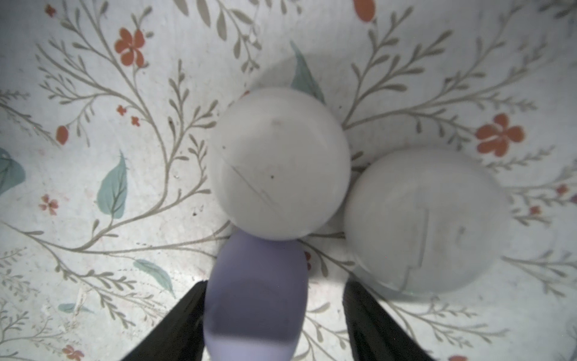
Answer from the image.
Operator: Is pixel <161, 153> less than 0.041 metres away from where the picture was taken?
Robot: no
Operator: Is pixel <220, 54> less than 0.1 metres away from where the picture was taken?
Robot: yes
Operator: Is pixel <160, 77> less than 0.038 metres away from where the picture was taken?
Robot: no
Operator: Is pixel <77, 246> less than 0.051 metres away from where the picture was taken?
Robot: no
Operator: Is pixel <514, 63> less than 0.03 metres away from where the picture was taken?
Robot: no
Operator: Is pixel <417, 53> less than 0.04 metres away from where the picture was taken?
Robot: no
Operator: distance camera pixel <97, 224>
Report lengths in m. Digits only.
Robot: 0.101
